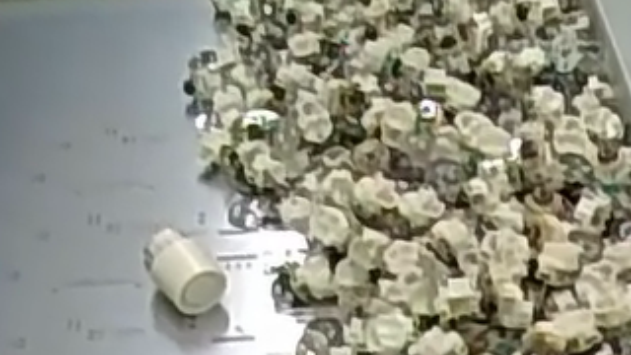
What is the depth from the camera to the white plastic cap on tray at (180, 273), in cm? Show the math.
Opposite edges: (151, 236), (215, 308)
Real size across the line of sight ≈ 3.4 cm
Apparent size = sqrt((215 - 151)^2 + (308 - 236)^2) = 96 px
Focal length ≈ 1210 px
Depth = focal length * real size / apparent size = 1210 * 3.4 / 96 = 42.9 cm
